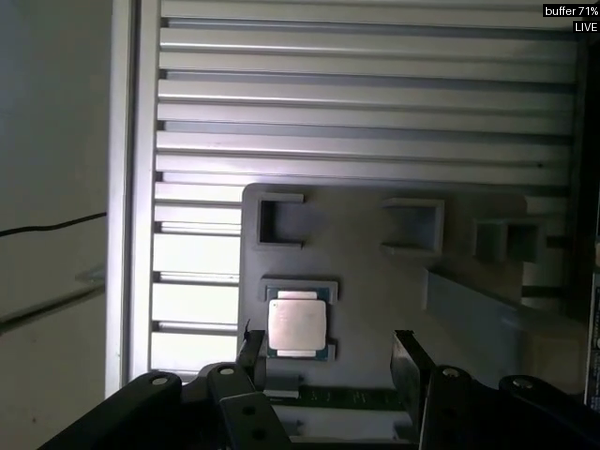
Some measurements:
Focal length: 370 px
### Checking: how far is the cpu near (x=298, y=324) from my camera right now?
10.6 inches

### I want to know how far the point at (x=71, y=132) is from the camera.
43.6 inches

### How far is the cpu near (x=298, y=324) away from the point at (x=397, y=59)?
8.4 inches

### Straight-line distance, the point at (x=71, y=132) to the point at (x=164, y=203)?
41.1 inches

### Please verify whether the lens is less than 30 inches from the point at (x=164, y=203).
yes

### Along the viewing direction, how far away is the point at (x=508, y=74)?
11.1 inches

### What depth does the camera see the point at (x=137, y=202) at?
11.4 inches

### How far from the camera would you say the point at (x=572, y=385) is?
5.7 inches

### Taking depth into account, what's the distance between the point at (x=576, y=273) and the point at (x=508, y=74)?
6.3 inches

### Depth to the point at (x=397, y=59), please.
11.2 inches

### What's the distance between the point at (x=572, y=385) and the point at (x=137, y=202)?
11.4 inches

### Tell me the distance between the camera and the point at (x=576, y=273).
10.8 inches

